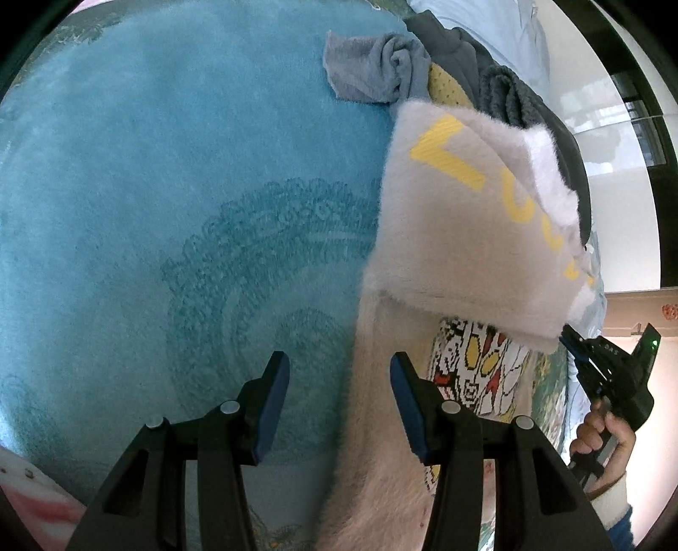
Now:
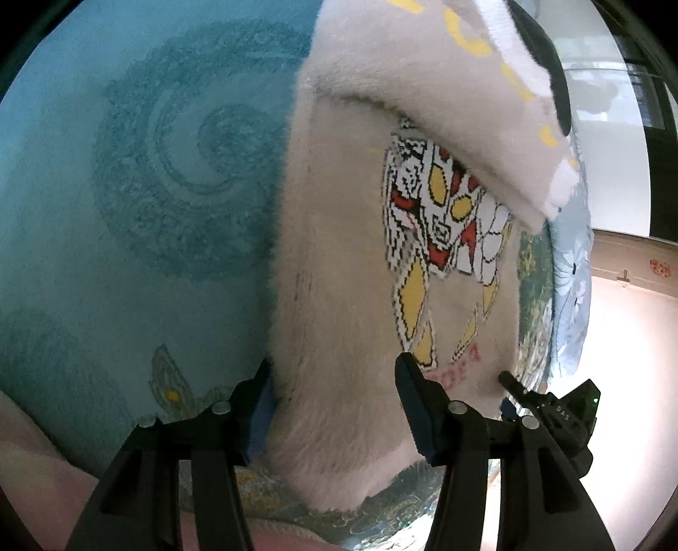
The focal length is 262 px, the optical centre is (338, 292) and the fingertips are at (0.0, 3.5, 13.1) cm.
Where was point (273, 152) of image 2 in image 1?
[340, 357]
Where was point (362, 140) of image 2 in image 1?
[414, 338]
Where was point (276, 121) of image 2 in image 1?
[343, 325]
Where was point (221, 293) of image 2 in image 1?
[297, 471]
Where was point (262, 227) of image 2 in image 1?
[331, 423]
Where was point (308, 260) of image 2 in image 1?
[365, 438]
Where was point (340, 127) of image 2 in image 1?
[397, 328]
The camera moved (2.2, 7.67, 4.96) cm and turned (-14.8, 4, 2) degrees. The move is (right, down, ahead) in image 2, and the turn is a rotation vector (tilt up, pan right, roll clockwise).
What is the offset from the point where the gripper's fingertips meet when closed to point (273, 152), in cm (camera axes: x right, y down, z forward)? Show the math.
In image 1: (340, 357)
Lens distortion: too large to triangulate
Depth by eye ≈ 11.7 cm
Right of the camera ≈ -3.3 cm
Down from the camera ≈ -7.1 cm
Offset = (right, down, depth) - fingertips = (-3.3, -7.1, 11.7) - (0.0, 3.5, 13.1) = (-3.3, -10.6, -1.4) cm
Is that point where the fingertips would close? no
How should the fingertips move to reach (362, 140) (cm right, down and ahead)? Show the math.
In image 1: (414, 338)
Lens distortion: too large to triangulate
Depth by eye ≈ 13.9 cm
Right of the camera ≈ 1.4 cm
Down from the camera ≈ -9.2 cm
Offset = (right, down, depth) - fingertips = (1.4, -9.2, 13.9) - (0.0, 3.5, 13.1) = (1.4, -12.7, 0.8) cm
Is that point where the fingertips would close? no
